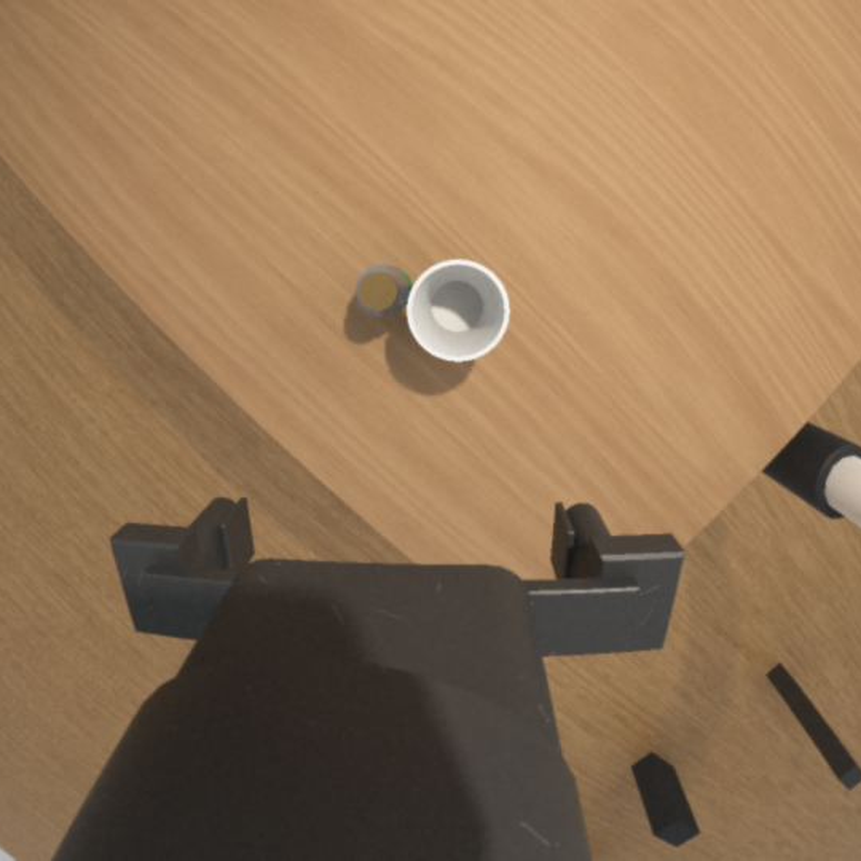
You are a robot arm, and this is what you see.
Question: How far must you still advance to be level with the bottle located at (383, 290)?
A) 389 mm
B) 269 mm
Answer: B

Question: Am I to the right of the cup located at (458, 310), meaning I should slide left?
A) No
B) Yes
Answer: A

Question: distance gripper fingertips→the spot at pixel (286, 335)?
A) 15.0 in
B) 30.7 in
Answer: A

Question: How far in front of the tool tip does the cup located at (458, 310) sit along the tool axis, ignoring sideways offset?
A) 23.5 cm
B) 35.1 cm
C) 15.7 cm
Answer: B

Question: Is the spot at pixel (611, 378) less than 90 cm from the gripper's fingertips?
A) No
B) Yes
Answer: B

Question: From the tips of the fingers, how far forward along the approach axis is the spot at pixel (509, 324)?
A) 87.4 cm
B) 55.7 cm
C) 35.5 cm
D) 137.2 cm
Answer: C

